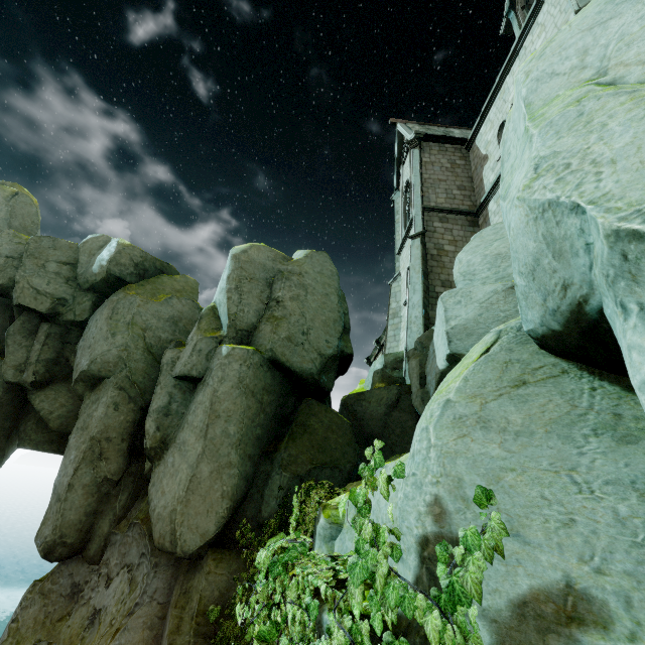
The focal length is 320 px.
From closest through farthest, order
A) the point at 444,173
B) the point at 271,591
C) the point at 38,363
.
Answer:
the point at 271,591, the point at 38,363, the point at 444,173

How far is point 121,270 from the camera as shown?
1082 cm

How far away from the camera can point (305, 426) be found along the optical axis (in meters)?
8.73

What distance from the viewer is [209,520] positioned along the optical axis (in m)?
7.22

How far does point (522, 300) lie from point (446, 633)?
7.24 feet

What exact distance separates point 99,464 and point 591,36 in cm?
1188

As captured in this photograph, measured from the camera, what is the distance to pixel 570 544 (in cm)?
186

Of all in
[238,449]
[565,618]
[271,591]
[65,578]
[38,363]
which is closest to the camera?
[565,618]

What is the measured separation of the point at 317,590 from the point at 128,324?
30.3 feet

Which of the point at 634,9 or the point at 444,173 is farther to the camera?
the point at 444,173

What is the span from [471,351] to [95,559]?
1075 centimetres

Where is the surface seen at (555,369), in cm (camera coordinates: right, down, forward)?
(183, 37, 254)

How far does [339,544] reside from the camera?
4973 millimetres

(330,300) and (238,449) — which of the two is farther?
(330,300)

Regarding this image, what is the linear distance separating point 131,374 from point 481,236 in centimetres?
1101

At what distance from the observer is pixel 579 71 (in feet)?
7.90

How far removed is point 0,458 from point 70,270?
22.2 feet

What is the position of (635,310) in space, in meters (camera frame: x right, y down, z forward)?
(1.50, -0.06, 1.55)

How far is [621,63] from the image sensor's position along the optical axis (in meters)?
2.11

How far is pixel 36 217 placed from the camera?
47.2ft

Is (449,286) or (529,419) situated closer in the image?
(529,419)

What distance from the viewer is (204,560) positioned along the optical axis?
710cm

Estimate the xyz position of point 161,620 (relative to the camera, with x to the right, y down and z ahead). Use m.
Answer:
(-3.43, 6.36, 6.88)
